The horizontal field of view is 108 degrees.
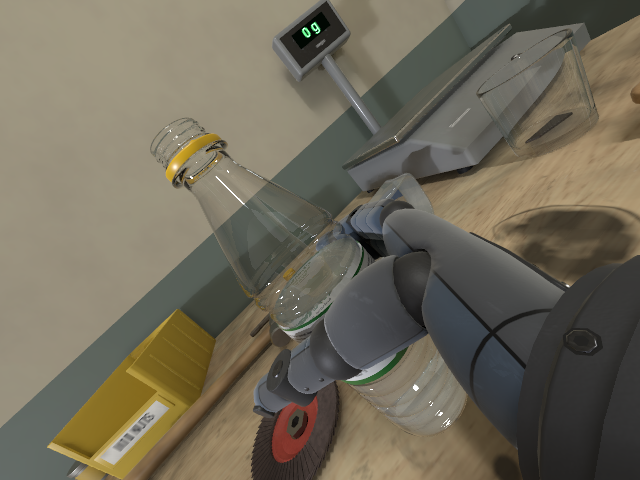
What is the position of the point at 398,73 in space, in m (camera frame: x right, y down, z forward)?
(0.238, -0.504, 0.708)

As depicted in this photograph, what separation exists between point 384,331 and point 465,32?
107.0 cm

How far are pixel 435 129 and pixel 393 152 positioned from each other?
77mm

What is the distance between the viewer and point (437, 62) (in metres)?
0.743

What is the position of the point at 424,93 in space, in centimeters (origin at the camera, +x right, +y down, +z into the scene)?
(22.7, -31.8, 50.8)

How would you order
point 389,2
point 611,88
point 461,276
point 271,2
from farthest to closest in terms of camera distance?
1. point 389,2
2. point 271,2
3. point 611,88
4. point 461,276

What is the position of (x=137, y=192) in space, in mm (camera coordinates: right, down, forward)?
(-426, -111, 547)

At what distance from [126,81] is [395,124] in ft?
1.960

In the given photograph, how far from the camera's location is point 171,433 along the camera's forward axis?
328mm

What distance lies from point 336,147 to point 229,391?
61.7 centimetres

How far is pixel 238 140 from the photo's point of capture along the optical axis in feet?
1.964

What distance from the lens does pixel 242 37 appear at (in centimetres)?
58.1

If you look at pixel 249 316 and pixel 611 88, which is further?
pixel 249 316

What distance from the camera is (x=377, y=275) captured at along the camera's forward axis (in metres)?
0.073

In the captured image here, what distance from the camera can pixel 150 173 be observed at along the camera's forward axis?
1.807 feet

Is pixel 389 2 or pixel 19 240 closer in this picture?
pixel 19 240

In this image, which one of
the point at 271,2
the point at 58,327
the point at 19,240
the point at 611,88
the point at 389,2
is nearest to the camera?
the point at 611,88

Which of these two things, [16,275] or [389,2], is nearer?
[16,275]

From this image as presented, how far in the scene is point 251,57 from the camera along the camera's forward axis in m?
0.590

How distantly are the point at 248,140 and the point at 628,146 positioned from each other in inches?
24.75

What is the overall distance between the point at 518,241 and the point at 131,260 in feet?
2.338

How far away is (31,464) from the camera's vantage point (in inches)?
21.05

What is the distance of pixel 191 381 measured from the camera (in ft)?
1.366
